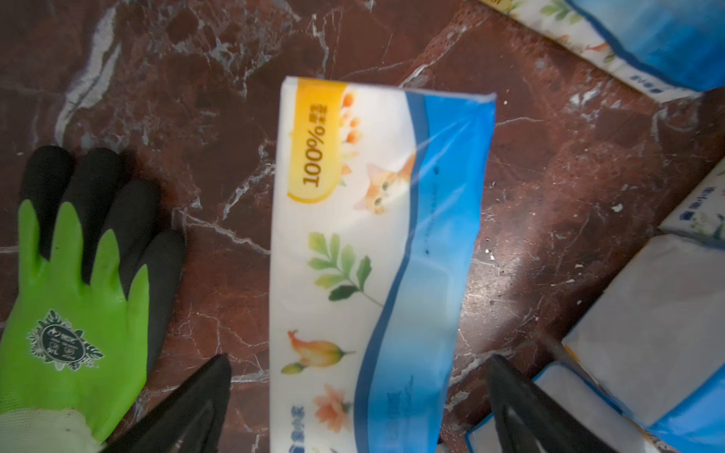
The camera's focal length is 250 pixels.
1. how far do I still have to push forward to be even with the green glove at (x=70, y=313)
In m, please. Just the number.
0.06
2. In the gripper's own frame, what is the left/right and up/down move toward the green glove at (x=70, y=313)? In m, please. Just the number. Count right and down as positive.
[-0.19, 0.03]
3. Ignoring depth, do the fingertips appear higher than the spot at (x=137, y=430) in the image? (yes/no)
yes
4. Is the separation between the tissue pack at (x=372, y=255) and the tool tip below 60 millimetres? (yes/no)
yes
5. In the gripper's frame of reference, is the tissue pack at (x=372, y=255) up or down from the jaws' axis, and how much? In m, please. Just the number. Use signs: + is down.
-0.04
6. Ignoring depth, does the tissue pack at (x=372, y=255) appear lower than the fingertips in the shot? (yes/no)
no
